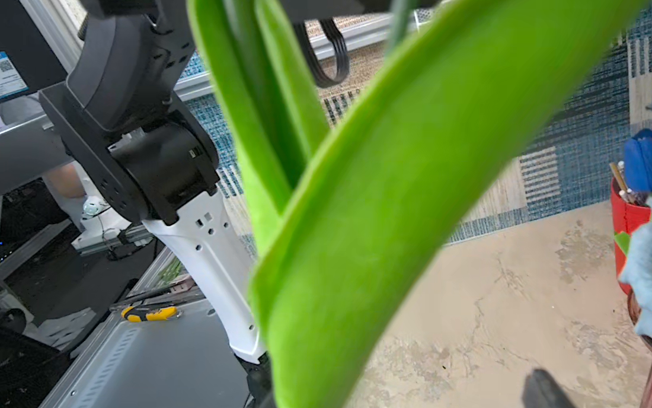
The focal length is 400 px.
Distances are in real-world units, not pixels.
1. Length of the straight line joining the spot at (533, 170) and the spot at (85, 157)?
671 millimeters
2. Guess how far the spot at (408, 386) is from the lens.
562 millimeters
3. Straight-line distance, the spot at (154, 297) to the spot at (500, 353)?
782 millimeters
